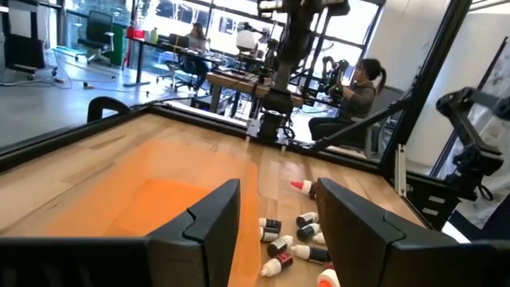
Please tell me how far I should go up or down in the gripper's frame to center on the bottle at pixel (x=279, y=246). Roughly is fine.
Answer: Down by 185 millimeters.
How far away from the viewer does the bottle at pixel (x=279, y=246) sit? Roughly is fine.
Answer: About 339 millimeters.
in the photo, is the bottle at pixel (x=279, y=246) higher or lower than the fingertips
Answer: Lower.
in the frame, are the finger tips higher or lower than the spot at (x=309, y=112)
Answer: Lower.
